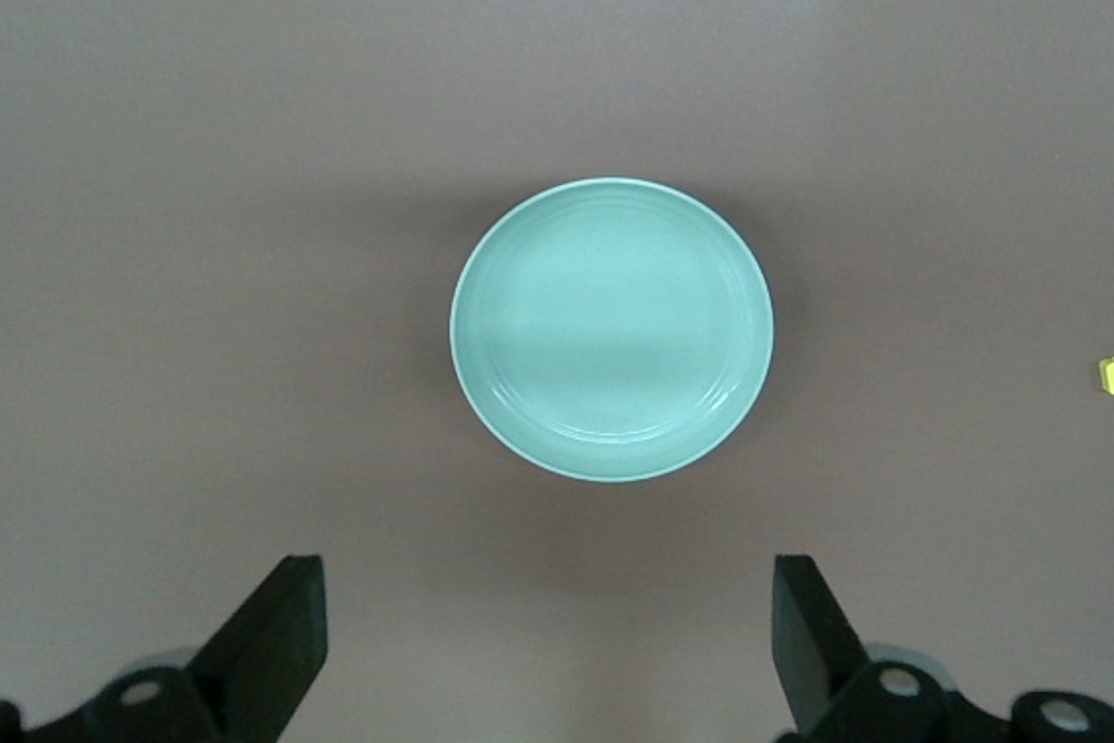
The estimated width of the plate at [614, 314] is 197mm.
